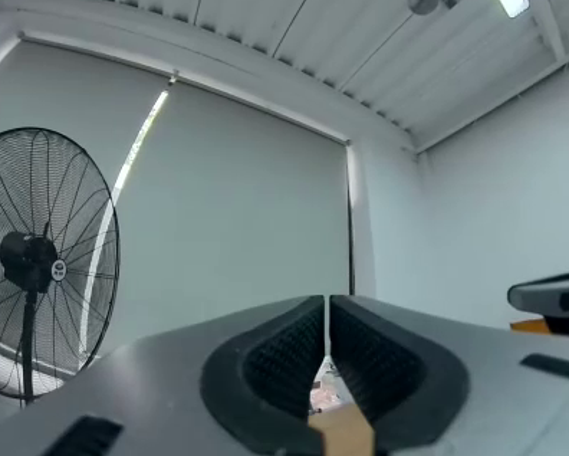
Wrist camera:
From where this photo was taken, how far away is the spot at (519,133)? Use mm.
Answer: 1246 mm, roughly.
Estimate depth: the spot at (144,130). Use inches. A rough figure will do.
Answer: 53 in or so.
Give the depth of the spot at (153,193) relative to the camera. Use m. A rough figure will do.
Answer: Estimated at 1.30 m.
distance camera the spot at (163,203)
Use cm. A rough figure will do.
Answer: Somewhere near 131 cm.
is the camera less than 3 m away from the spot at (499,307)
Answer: yes
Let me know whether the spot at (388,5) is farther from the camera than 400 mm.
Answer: yes
